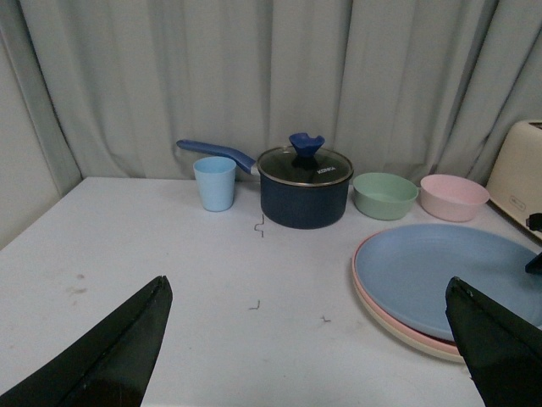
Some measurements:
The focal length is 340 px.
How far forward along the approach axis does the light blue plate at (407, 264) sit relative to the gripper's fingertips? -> 30.8 centimetres.
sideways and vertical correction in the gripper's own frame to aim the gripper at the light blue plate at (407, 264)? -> 19.2 centimetres right; 24.9 centimetres down.
